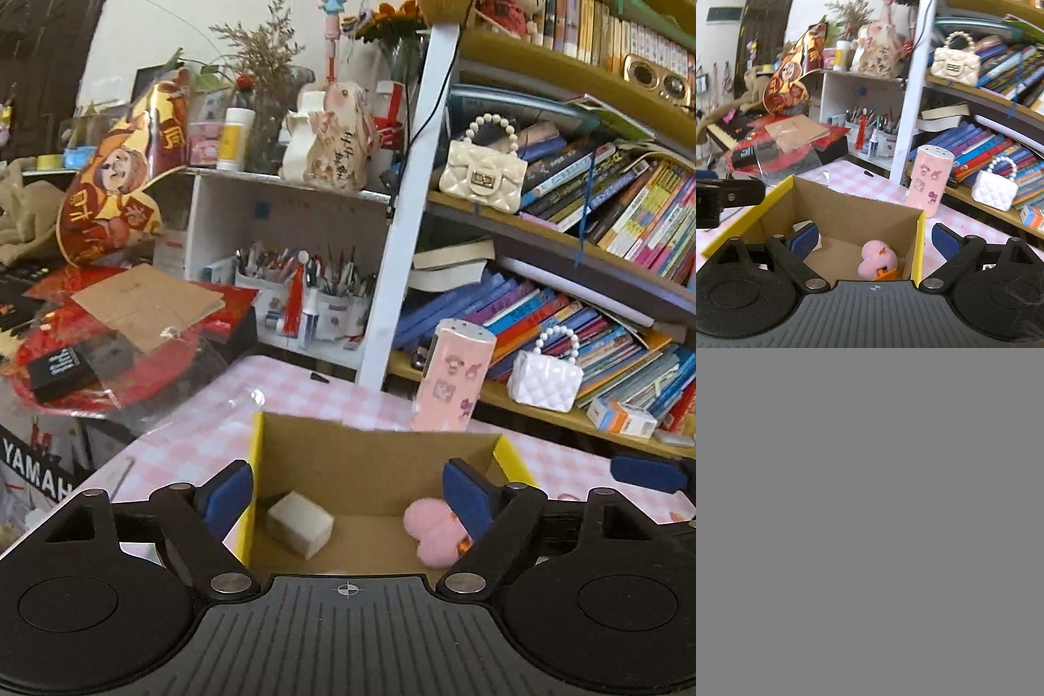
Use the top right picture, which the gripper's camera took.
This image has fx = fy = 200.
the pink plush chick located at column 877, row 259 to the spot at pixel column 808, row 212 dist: 15 cm
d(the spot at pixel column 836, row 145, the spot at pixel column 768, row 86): 47 cm
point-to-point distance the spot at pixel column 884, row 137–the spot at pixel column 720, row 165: 62 cm
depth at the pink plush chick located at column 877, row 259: 29 cm
